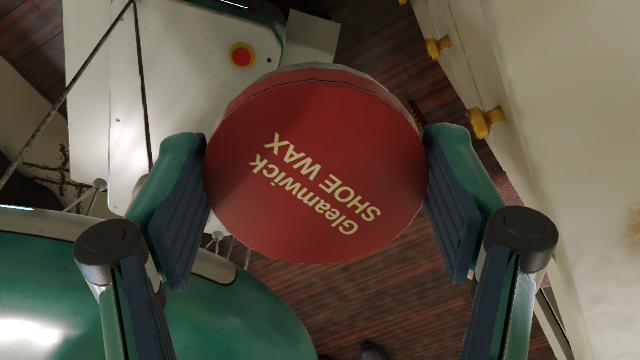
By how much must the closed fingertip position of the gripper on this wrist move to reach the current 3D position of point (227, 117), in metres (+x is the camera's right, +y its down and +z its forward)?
(-0.024, -0.016, -0.017)

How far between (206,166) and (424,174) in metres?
0.065

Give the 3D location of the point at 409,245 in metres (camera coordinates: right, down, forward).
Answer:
(0.286, 0.209, 1.391)

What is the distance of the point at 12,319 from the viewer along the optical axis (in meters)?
0.333

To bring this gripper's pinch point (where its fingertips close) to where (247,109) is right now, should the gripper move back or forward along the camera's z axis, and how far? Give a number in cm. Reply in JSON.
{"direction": "back", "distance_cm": 1.9}

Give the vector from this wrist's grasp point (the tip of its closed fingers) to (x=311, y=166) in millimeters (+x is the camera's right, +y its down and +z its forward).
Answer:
(-1, -3, -7)

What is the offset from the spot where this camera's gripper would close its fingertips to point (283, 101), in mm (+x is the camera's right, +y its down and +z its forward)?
(-8, -20, -20)

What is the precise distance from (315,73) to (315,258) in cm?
6.7

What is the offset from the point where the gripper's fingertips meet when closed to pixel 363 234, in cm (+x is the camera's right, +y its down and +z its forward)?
(1.6, 1.9, 1.0)

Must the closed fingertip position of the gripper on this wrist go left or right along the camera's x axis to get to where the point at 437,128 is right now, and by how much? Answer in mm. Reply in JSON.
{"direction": "right", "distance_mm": 37}

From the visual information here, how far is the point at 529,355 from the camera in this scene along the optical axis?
1791 millimetres

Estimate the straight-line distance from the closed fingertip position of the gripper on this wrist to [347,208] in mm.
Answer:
15

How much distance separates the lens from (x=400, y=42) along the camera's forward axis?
99.2cm

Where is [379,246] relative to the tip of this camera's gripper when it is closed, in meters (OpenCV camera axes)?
(0.022, 0.024, 0.014)

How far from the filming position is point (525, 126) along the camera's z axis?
25.4 centimetres

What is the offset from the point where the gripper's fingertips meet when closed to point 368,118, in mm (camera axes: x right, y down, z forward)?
(15, -16, -17)

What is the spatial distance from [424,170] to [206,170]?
0.214 feet

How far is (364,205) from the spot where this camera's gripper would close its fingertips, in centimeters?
1.8

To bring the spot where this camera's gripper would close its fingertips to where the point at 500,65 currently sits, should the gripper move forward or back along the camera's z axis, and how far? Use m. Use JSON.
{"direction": "forward", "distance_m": 0.106}

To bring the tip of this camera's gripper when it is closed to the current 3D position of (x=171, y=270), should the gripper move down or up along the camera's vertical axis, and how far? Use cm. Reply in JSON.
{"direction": "down", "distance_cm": 2.4}
